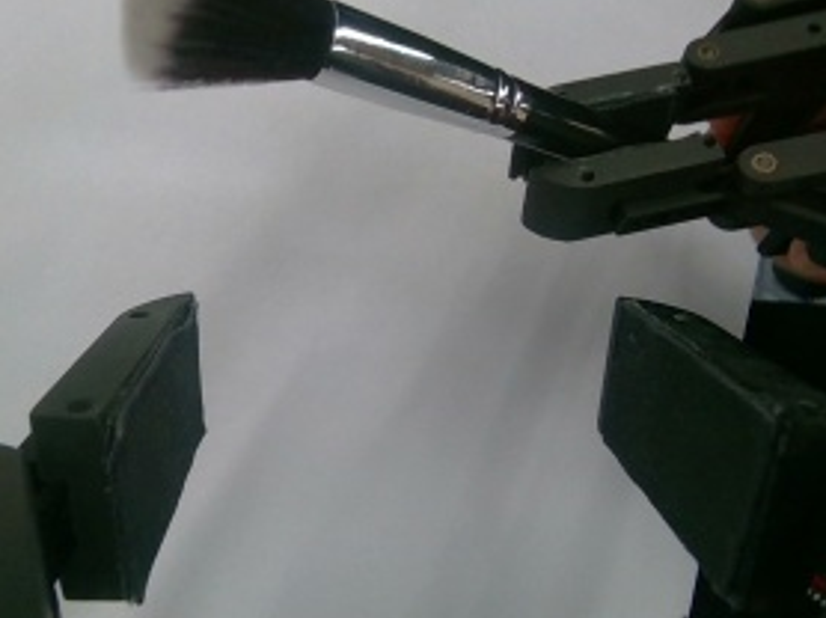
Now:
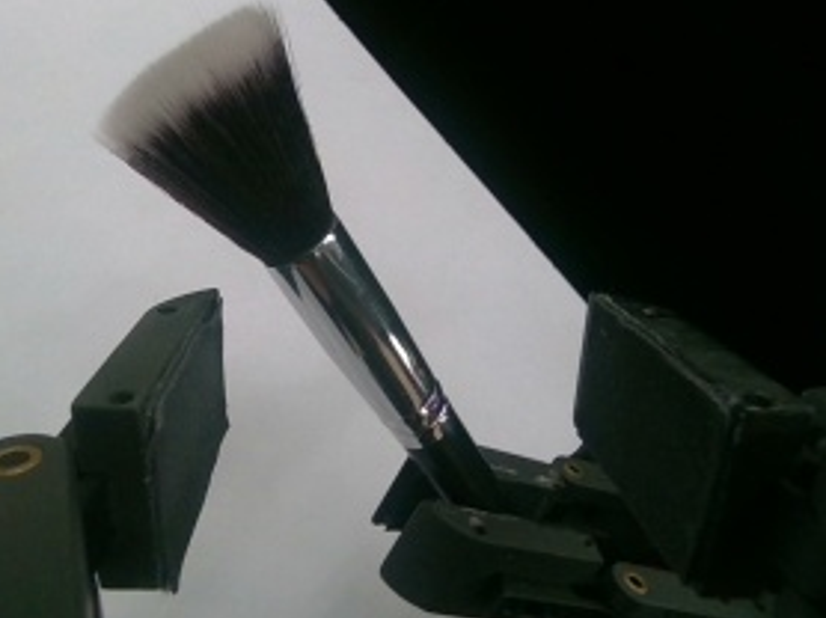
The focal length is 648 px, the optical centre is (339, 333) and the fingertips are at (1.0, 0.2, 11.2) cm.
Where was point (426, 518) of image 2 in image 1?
[539, 180]
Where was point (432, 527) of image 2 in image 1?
[546, 186]
